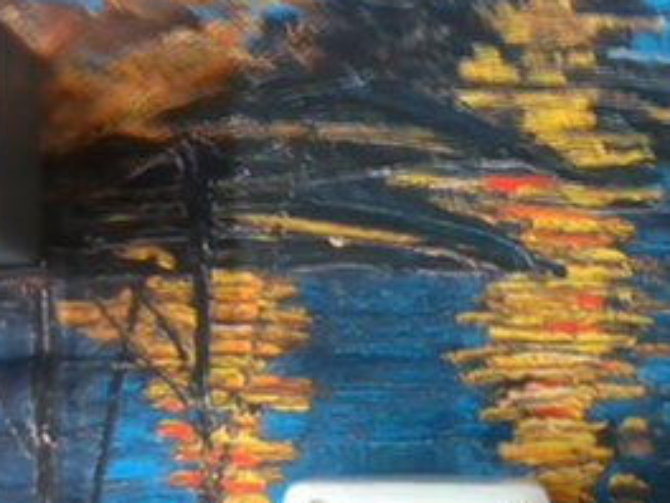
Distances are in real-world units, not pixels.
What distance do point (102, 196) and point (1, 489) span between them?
0.329ft

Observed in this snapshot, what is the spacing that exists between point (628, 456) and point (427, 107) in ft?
0.441

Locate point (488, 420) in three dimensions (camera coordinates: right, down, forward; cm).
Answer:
(5.0, 5.5, 37.0)

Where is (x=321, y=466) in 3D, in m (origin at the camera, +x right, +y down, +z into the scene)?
(-0.005, 0.070, 0.376)

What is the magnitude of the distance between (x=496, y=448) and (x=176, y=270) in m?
0.121

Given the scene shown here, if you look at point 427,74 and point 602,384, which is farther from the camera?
point 427,74

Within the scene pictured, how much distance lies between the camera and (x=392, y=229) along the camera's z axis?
15.14 inches

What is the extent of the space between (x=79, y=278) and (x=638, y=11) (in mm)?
208

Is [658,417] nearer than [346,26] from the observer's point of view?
Yes

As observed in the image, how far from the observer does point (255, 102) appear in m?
0.398

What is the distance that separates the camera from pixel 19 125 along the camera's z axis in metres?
0.384

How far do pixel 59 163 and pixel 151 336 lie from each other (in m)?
0.066

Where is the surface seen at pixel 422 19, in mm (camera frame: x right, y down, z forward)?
(30, -79, 394)

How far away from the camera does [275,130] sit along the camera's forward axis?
39.6cm

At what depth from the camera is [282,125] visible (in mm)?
395

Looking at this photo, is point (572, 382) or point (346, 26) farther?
point (346, 26)

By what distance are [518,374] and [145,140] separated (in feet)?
0.484

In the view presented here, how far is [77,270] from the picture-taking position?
397 mm

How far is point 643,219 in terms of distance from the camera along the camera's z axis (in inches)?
14.71

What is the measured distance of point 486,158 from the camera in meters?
0.384

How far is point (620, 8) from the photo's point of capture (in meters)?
0.385
